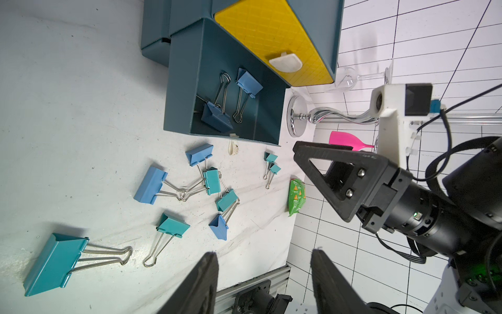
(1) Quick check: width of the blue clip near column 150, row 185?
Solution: roughly 2.8cm
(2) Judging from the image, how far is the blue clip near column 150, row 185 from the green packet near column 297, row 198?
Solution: I'd say 56.1cm.
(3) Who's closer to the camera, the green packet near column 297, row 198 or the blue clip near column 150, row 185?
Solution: It looks like the blue clip is nearer.
